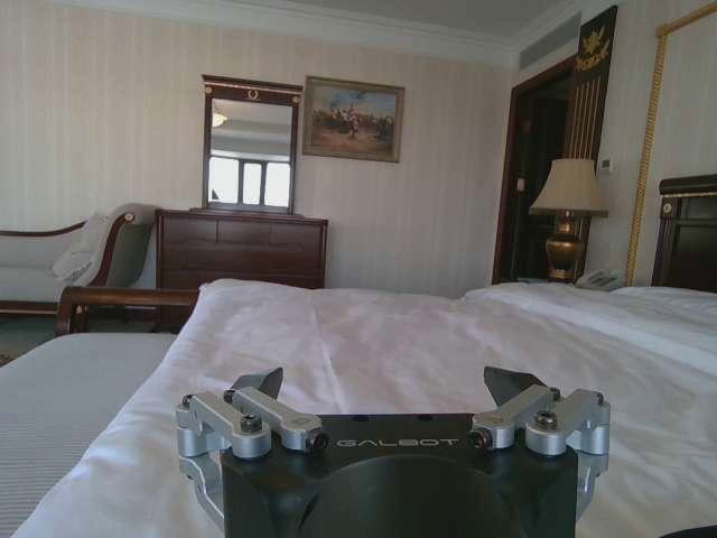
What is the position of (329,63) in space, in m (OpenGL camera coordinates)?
(-0.244, 1.652, -3.437)

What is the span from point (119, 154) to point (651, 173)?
344.2cm

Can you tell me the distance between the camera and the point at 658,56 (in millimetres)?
2292

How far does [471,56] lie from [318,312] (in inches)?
129.36

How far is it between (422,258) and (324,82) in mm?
1621

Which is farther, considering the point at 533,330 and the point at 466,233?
the point at 466,233

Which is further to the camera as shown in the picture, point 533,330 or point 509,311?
point 509,311

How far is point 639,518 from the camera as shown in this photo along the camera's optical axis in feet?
1.443

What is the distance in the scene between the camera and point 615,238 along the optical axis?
2519mm

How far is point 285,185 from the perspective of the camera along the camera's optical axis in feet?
11.338

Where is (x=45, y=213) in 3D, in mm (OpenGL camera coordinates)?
(-2287, 448, -3177)

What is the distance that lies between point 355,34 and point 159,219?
2061 mm

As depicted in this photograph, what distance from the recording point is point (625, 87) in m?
2.504

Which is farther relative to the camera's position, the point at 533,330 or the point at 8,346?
the point at 8,346

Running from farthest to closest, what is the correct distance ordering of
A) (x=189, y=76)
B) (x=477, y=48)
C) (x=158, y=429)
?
(x=477, y=48) > (x=189, y=76) > (x=158, y=429)

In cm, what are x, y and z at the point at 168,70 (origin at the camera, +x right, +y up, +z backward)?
(-141.3, 150.5, -322.1)

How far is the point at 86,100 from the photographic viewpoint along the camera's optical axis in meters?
3.143

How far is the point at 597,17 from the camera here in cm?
270.9

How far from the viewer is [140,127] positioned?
3.233 m

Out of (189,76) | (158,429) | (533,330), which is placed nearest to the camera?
(158,429)

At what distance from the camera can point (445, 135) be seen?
368.9 cm

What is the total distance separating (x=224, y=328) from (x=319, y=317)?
233 millimetres

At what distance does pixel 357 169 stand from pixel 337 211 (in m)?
0.372
